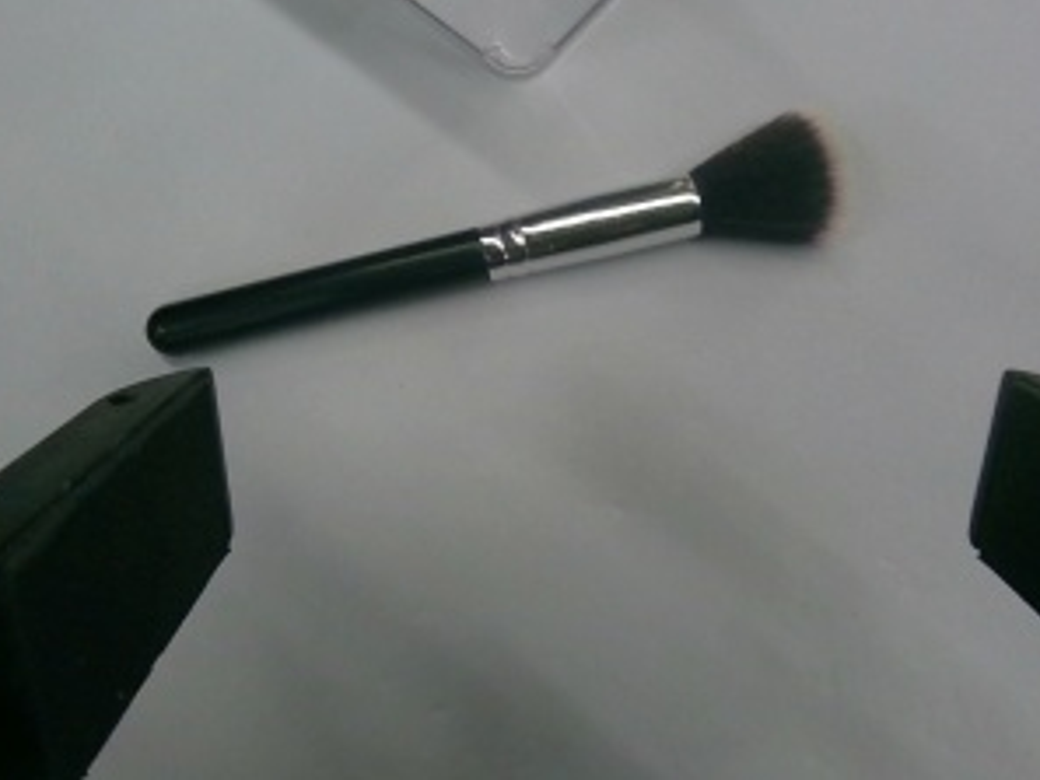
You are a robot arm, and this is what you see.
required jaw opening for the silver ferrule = 1.2 centimetres
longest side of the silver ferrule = 4.5 centimetres
